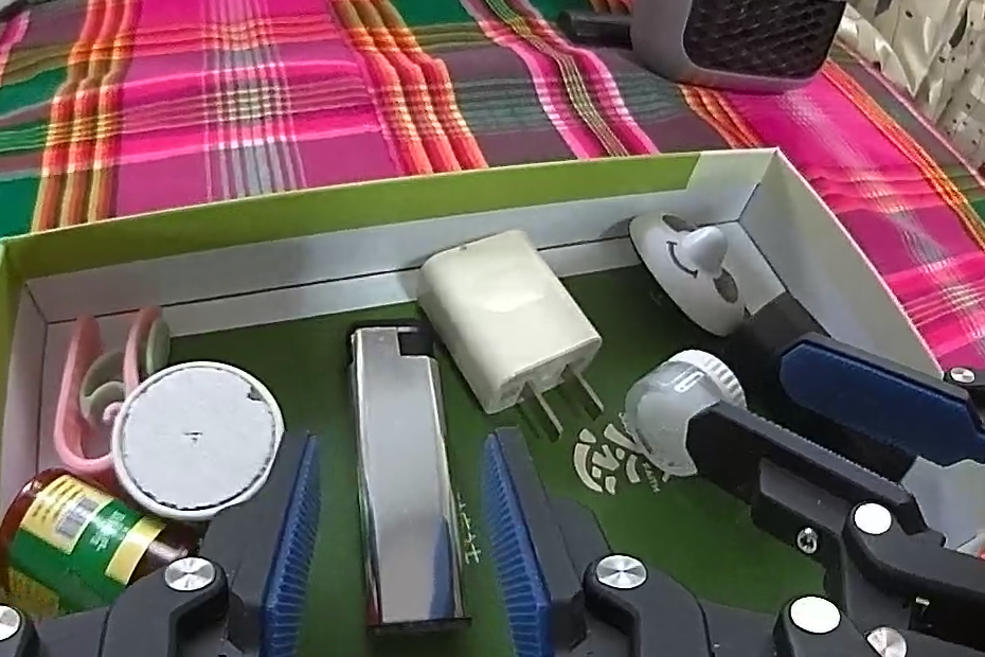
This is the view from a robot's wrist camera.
which direction in depth does the green label seen at (x=79, y=540) travel to get to the green-floored box seen at (x=291, y=217): farther from the camera or closer to it?
=> farther
From the viewpoint of the camera, is the white charger plug seen at (x=511, y=318) to the right or left of the green-floored box seen at (x=291, y=217)?
=> right
From the round white disc seen at (x=196, y=437) to the pink clip seen at (x=79, y=376): what is the 3D move in camera-relative left/right, up/down and forward/back? [centimetres]
=> left by 3.8 centimeters, up by 0.6 centimeters, forward by 2.6 centimeters
Is the silver lighter seen at (x=408, y=493) too wide to fit in a gripper that opens to 4 centimeters?
=> no
The direction from the green-floored box seen at (x=291, y=217) to the round white disc seen at (x=196, y=437) in the image: down or up?
=> down
Down or up in the picture: which way must the green label seen at (x=79, y=540) go to end up at the white charger plug seen at (x=511, y=318)?
=> up
I need the green label seen at (x=79, y=540) at the white charger plug seen at (x=511, y=318). Do I move it left or right in the picture?
=> right
